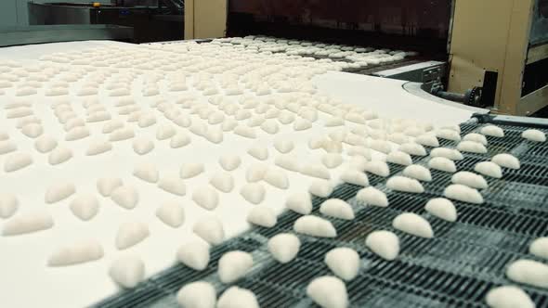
The estimated depth of the white candy at pixel x=76, y=253 from the camera is 74cm.
Taking depth into account, the white candy at pixel x=76, y=253 and pixel x=380, y=211 are 31cm apart.
Pixel x=382, y=221 sits 81cm from the camera.
